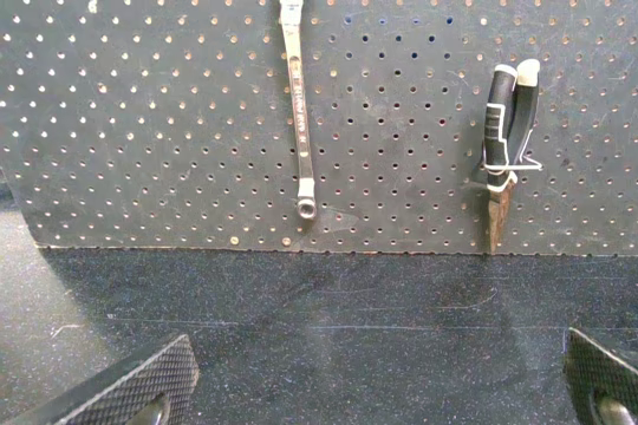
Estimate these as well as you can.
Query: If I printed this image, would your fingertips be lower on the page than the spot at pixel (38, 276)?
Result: yes
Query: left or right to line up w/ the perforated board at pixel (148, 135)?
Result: left
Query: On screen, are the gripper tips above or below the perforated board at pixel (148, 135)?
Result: below
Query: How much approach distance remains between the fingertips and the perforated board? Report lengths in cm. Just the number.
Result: 24.8
